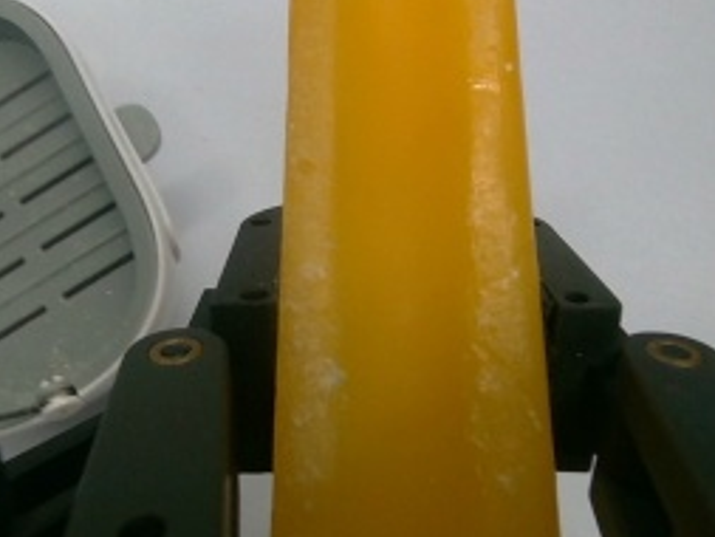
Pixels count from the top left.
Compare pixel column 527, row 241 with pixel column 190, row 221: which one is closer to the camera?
pixel column 527, row 241
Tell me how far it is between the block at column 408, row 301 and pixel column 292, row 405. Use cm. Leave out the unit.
1.8
